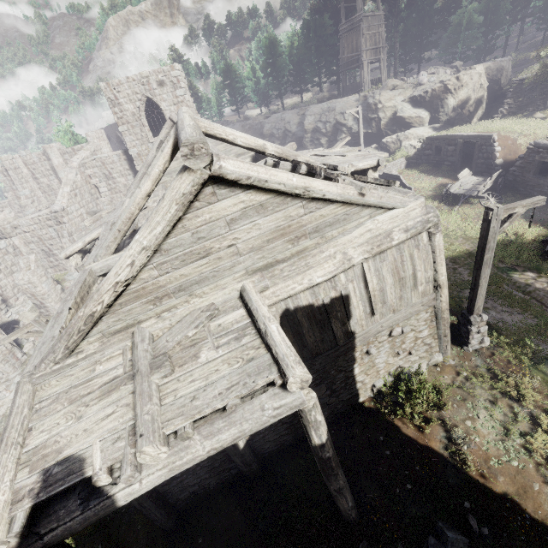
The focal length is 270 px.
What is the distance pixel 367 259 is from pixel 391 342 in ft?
10.3

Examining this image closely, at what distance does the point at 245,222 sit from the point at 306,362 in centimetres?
410

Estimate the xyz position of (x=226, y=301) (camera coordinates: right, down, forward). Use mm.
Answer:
(-976, 571, 5625)

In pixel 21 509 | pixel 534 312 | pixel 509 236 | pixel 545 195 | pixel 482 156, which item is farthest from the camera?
pixel 482 156

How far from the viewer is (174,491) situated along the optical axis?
24.6ft

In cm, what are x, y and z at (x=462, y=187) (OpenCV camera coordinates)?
(1137, -523, 1650)

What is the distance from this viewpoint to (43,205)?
3020 centimetres

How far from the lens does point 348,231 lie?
6043 mm

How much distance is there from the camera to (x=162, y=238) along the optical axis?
14.9 feet

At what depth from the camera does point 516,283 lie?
10820 mm

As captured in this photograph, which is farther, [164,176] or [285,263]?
[164,176]

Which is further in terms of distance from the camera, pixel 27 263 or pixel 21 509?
pixel 27 263

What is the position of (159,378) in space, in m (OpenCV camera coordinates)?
(-1.90, 1.72, 4.54)

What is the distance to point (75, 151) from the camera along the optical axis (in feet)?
90.8

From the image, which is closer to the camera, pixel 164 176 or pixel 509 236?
pixel 509 236

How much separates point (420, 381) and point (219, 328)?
6661 mm

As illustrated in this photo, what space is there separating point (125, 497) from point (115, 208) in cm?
1618

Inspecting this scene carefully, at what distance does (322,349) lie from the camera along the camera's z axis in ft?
23.6

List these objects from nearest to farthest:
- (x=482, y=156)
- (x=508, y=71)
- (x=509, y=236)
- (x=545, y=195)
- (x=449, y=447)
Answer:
1. (x=449, y=447)
2. (x=509, y=236)
3. (x=545, y=195)
4. (x=482, y=156)
5. (x=508, y=71)

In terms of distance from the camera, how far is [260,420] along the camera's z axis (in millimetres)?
4188

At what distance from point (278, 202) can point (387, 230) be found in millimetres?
2804

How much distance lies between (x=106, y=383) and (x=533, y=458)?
981 centimetres

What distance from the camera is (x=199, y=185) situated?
167 inches
